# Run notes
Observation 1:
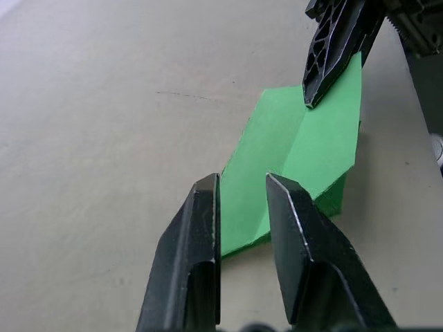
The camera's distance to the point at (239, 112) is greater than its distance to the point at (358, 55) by 3 cm.
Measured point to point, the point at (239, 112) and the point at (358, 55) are 8 cm apart.
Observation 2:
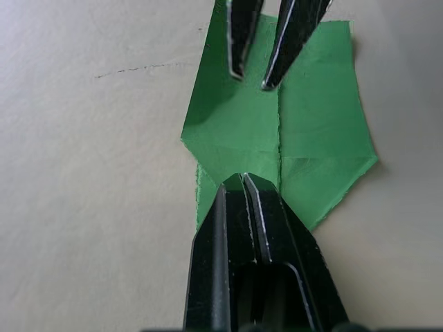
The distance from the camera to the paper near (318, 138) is 11 cm.
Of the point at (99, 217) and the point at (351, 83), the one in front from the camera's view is the point at (99, 217).
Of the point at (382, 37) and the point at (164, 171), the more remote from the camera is the point at (382, 37).
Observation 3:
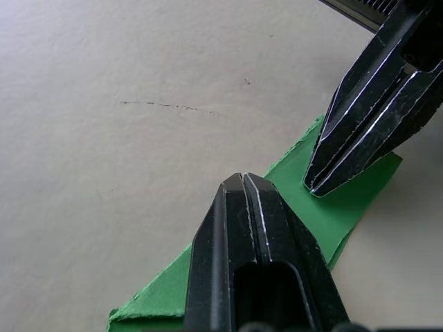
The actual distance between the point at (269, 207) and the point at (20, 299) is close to 8 cm.
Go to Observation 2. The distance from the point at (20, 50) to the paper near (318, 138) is 16 cm.
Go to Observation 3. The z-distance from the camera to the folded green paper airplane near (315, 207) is 10 cm.
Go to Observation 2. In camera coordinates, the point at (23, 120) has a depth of 12 cm.
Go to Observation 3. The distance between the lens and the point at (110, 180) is 10 cm.
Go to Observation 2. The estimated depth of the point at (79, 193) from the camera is 11 cm.
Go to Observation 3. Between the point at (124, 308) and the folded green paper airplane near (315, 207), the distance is 7 cm.
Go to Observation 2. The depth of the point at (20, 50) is 14 cm.
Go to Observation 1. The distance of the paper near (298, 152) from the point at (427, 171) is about 10 cm.
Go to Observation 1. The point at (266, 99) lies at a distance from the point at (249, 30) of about 9 cm.
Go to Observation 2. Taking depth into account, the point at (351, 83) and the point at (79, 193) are 13 cm apart.
